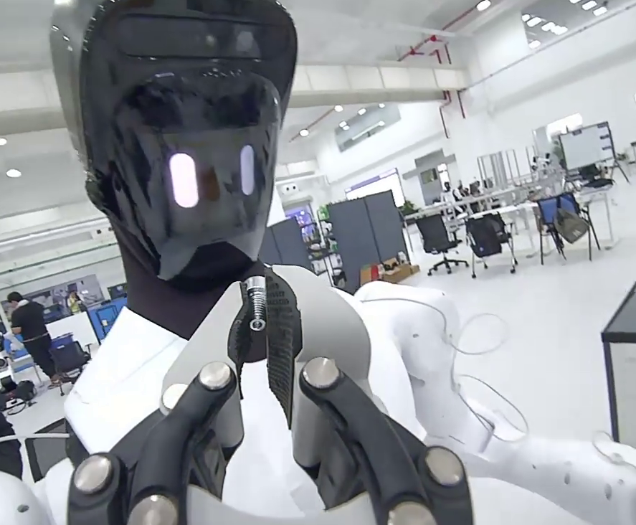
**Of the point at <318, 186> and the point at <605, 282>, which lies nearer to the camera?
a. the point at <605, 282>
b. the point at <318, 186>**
a.

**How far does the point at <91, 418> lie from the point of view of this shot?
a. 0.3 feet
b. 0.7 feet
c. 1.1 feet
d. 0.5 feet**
b.

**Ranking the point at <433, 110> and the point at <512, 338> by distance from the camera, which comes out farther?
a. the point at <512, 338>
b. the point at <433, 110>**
b.

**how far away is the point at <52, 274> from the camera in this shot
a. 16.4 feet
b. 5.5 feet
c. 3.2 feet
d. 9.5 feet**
a.

